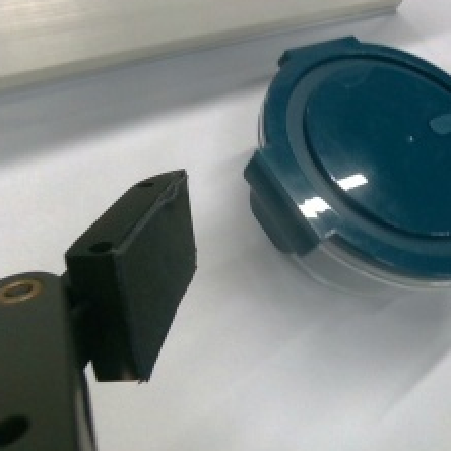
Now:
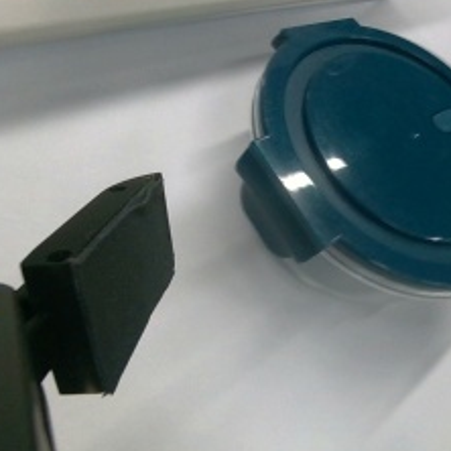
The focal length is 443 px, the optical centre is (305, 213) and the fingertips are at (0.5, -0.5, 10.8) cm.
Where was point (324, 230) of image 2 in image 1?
[320, 226]
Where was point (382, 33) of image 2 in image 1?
[382, 47]
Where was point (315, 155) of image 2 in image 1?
[314, 160]
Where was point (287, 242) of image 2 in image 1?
[288, 239]
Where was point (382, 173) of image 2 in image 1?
[378, 175]
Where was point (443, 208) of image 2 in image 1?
[437, 204]
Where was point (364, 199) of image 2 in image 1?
[359, 198]
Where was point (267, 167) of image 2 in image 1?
[269, 172]
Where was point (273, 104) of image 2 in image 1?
[275, 117]
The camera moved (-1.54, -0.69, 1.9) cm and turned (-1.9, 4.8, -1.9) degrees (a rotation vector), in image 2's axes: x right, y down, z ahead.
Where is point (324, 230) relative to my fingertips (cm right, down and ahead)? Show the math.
In image 1: (320, 226)
Lens distortion: small
Without the rotation = (320, 226) rotated by (1.9, -4.8, 1.9) degrees = (283, 211)
Shift in x = 283 − 324 = -41 px
Pixels from centre = 283 − 305 = -22 px
Depth = (focal length × move right − pixels from centre × move ahead) ÷ shift = (443 × (-1.54) − (-22) × 1.9) ÷ (-41) = (-682.22 − (-41.8)) ÷ (-41) = -640.42 ÷ (-41) = 15.6 cm
Right of the camera = (x − centre x) × depth ÷ focal length = (324 − 305) × 15.6 ÷ 443 = 0.7 cm
Down from the camera = (y − centre y) × depth ÷ focal length = (230 − 213) × 15.6 ÷ 443 = 0.6 cm
From the fingertips = (right, down, depth) − fingertips = (0.7, 0.6, 15.6) − (0.5, -0.5, 10.8) = (0.2, 1.1, 4.8) cm
Is that point where the fingertips would close? no
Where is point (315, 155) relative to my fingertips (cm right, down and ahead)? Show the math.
In image 1: (314, 160)
Lens distortion: small
Without the rotation = (314, 160) rotated by (1.9, -4.8, 1.9) degrees = (279, 145)
Shift in x = 279 − 315 = -36 px
Pixels from centre = 279 − 305 = -26 px
Depth = (focal length × move right − pixels from centre × move ahead) ÷ shift = (443 × (-1.54) − (-26) × 1.9) ÷ (-36) = (-682.22 − (-49.4)) ÷ (-36) = -632.82 ÷ (-36) = 17.6 cm
Right of the camera = (x − centre x) × depth ÷ focal length = (315 − 305) × 17.6 ÷ 443 = 0.4 cm
Down from the camera = (y − centre y) × depth ÷ focal length = (155 − 213) × 17.6 ÷ 443 = -2.3 cm
From the fingertips = (right, down, depth) − fingertips = (0.4, -2.3, 17.6) − (0.5, -0.5, 10.8) = (-0.1, -1.8, 6.8) cm
Is that point where the fingertips would close? no
